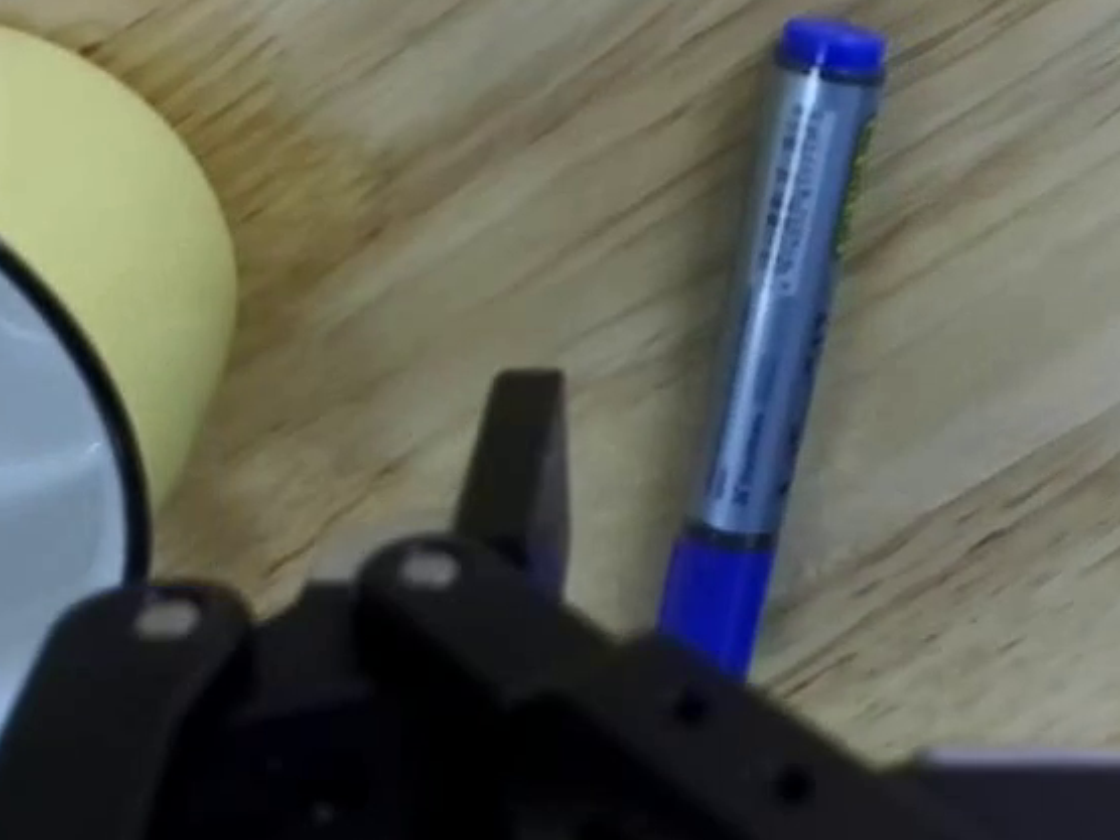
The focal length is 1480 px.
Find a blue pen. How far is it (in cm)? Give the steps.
Location: (824, 93)
Edge pixels: (723, 333), (819, 355)
Span in the image = √((819 − 723)² + (355 − 333)²) = 98 px
True span ≈ 1.7 cm
Distance = focal length × true span ÷ span in the image = 1480 × 1.7 ÷ 98 = 25.7 cm
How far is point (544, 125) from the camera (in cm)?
25.0
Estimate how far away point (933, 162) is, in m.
0.26
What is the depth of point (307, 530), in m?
0.27
